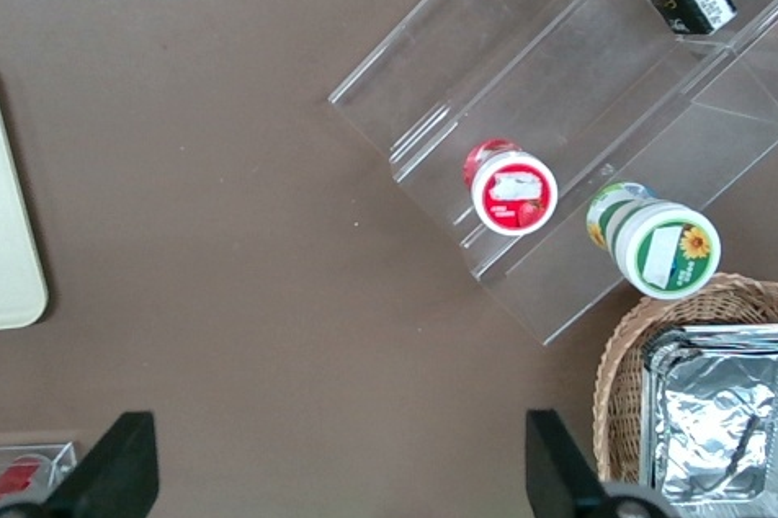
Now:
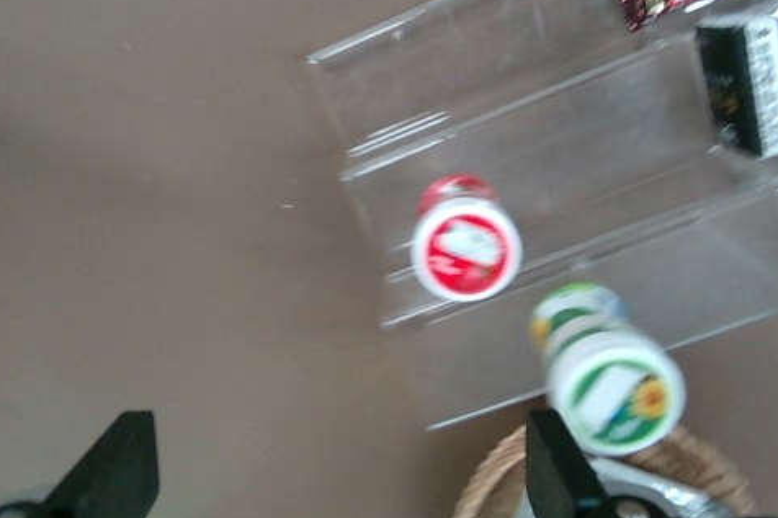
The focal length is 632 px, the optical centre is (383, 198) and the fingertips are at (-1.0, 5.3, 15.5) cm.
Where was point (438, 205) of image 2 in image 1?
[479, 169]
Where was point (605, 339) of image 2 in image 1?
[642, 214]
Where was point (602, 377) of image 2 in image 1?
[651, 242]
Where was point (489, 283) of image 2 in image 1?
[542, 211]
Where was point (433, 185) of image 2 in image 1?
[469, 157]
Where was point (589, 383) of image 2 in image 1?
[644, 251]
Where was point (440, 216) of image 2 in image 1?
[484, 177]
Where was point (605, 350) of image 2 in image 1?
[645, 221]
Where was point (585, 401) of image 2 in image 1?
[646, 265]
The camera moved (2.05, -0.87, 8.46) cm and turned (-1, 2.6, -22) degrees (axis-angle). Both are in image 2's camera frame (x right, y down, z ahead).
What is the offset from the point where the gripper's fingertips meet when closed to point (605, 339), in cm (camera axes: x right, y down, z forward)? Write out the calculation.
In image 1: (642, 214)
Lens distortion: small
With the camera's turn undone = (642, 214) rotated by (1, -2.6, 22) degrees = (587, 292)
Parallax in y = 292 - 339 = -47 px
Pixels from centre = 292 - 198 = 94 px
Depth = (focal length × move down - pixels from centre × move ahead) / parallax = (632 × (-0.87) - 94 × 8.46) / (-47) = (-549.84 - 795.24) / (-47) = -1345.08 / (-47) = 28.6 cm
Right of the camera = (x - centre x) × depth / focal length = (605 - 383) × 28.6 / 632 = 10.0 cm
Down from the camera = (y - centre y) × depth / focal length = (339 - 198) × 28.6 / 632 = 6.4 cm
Offset = (right, down, depth) - fingertips = (10.0, 6.4, 28.6) - (-1.0, 5.3, 15.5) = (11.0, 1.1, 13.1) cm
Between the fingers? no
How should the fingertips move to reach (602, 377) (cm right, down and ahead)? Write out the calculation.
In image 1: (651, 242)
Lens distortion: small
With the camera's turn undone = (651, 242) rotated by (1, -2.6, 22) degrees = (585, 320)
Parallax in y = 320 - 377 = -57 px
Pixels from centre = 320 - 198 = 122 px
Depth = (focal length × move down - pixels from centre × move ahead) / parallax = (632 × (-0.87) - 122 × 8.46) / (-57) = (-549.84 - 1032.12) / (-57) = -1581.96 / (-57) = 27.8 cm
Right of the camera = (x - centre x) × depth / focal length = (602 - 383) × 27.8 / 632 = 9.6 cm
Down from the camera = (y - centre y) × depth / focal length = (377 - 198) × 27.8 / 632 = 7.9 cm
Offset = (right, down, depth) - fingertips = (9.6, 7.9, 27.8) - (-1.0, 5.3, 15.5) = (10.6, 2.6, 12.3) cm
Between the fingers? no
